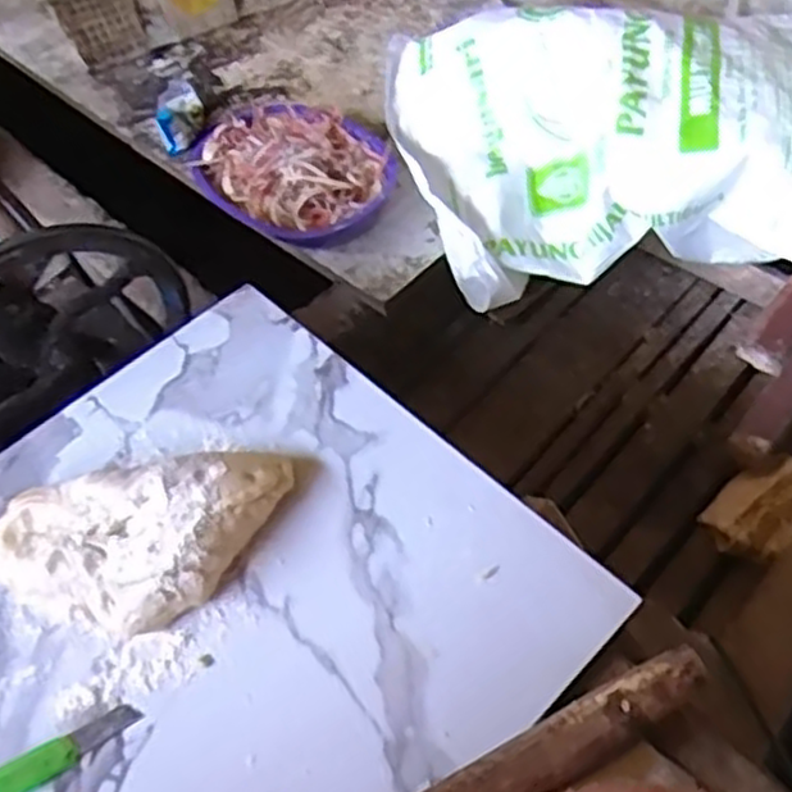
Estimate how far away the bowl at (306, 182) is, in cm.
118.6
